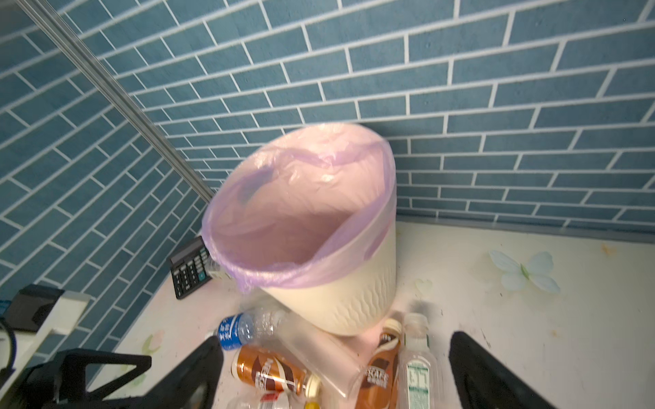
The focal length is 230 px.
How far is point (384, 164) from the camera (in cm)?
27.0
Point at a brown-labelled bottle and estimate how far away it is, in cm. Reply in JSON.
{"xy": [260, 368], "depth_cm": 41.4}
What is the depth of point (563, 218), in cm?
48.1
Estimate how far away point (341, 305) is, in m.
0.33
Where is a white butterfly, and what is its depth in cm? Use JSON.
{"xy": [537, 269], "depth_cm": 44.8}
